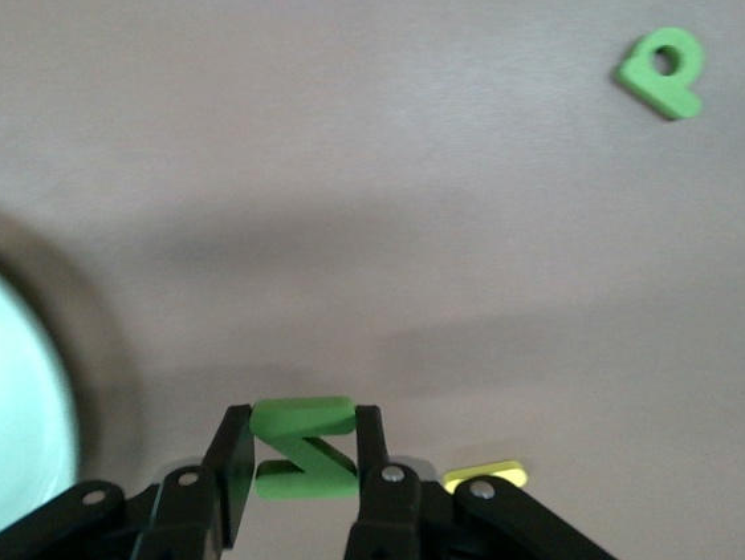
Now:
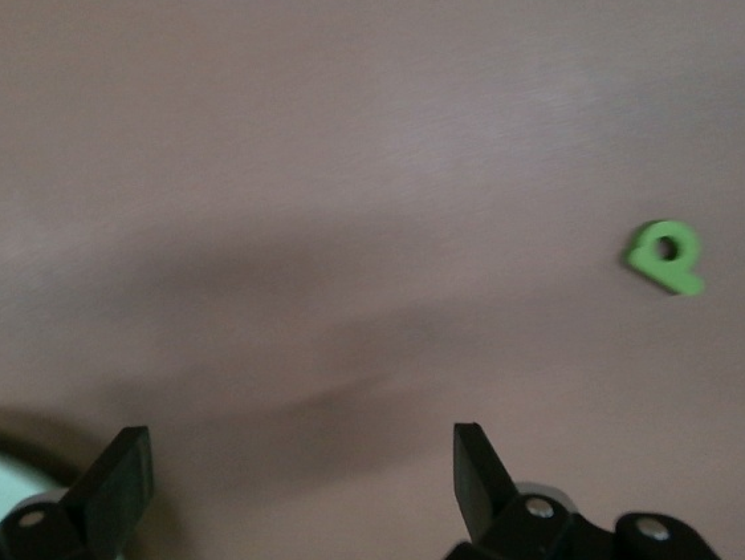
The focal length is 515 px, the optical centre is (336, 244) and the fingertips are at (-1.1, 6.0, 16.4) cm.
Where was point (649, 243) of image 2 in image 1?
[646, 54]
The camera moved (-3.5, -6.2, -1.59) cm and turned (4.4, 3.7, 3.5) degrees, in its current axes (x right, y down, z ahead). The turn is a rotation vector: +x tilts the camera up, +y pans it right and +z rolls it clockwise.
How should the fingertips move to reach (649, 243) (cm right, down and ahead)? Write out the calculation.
Same point in image 1: (646, 54)
Lens distortion: small
Without the rotation = (646, 54) rotated by (-4.4, -3.7, -3.5) degrees = (585, 87)
Shift in y = 87 − 243 = -156 px
Pixels from centre = 87 − 244 = -157 px
Depth = (focal length × move down − pixels from centre × move ahead) ÷ shift = (515 × (-6.2) − (-157) × (-1.59)) ÷ (-156) = (-3193 − 249.63) ÷ (-156) = -3442.63 ÷ (-156) = 22.1 cm
Right of the camera ≈ 13.6 cm
Down from the camera ≈ -0.1 cm
Offset = (right, down, depth) − fingertips = (13.6, -0.1, 22.1) − (-1.1, 6.0, 16.4) = (14.7, -6.1, 5.7) cm
Between the fingers? no
